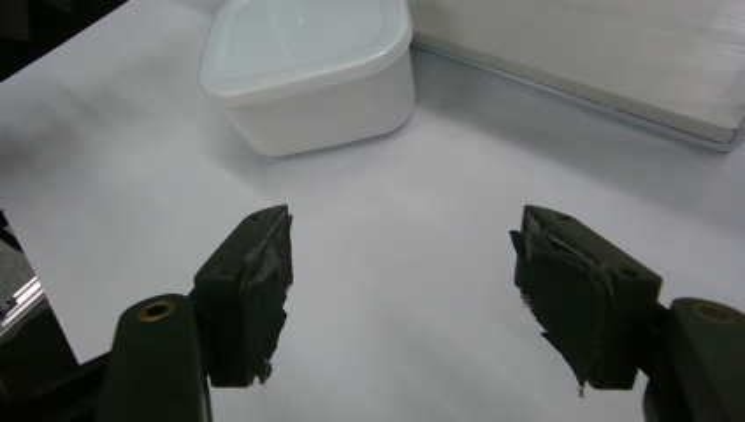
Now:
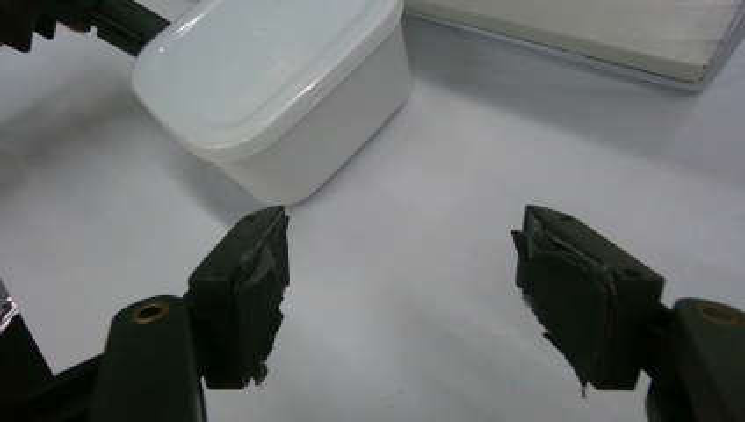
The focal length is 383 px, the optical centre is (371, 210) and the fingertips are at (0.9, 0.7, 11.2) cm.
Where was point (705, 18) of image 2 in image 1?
[734, 84]
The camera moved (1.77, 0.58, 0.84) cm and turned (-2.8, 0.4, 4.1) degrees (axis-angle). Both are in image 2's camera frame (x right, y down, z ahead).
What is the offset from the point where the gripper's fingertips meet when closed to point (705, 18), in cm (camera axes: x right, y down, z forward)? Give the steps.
Same point in image 1: (734, 84)
Lens distortion: small
Corrected for the turn = (734, 84) rotated by (2.8, -0.4, -4.1) degrees = (725, 38)
Disparity in x = 725 - 705 = 20 px
Pixels from centre = 725 - 371 = 354 px
Depth = (focal length * move right - pixels from centre * move ahead) / disparity = (383 * 1.77 - 354 * 0.84) / 20 = (677.91 - 297.36) / 20 = 380.55 / 20 = 19.0 cm
Right of the camera = (x - centre x) * depth / focal length = (705 - 371) * 19.0 / 383 = 16.6 cm
Down from the camera = (y - centre y) * depth / focal length = (18 - 210) * 19.0 / 383 = -9.5 cm
Offset = (right, down, depth) - fingertips = (16.6, -9.5, 19.0) - (0.9, 0.7, 11.2) = (15.7, -10.2, 7.8) cm
Between the fingers? no
